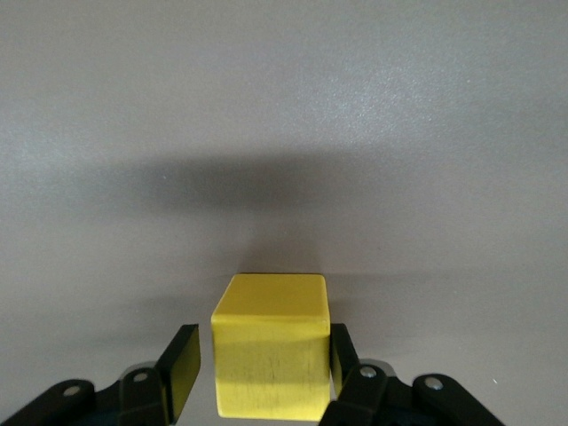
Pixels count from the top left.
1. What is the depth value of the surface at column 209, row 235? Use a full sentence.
The range from the camera to the surface at column 209, row 235 is 18.4 centimetres.
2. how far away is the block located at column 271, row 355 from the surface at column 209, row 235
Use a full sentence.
Taking depth into account, the surface at column 209, row 235 and the block located at column 271, row 355 are 7.2 centimetres apart.
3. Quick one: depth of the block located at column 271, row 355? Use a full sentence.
The distance between the lens and the block located at column 271, row 355 is 14.3 centimetres.
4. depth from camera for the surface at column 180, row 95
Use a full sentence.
The range from the camera to the surface at column 180, row 95 is 17.1 centimetres.
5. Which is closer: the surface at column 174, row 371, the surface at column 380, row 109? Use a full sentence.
In the depth comparison of the surface at column 174, row 371 and the surface at column 380, row 109, the closer one is the surface at column 174, row 371.
